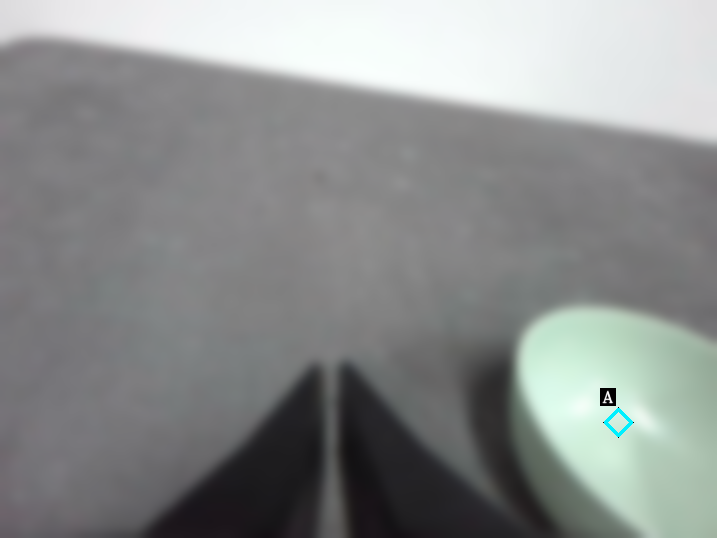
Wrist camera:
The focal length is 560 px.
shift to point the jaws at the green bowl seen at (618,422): Right 0.14 m, then down 0.11 m
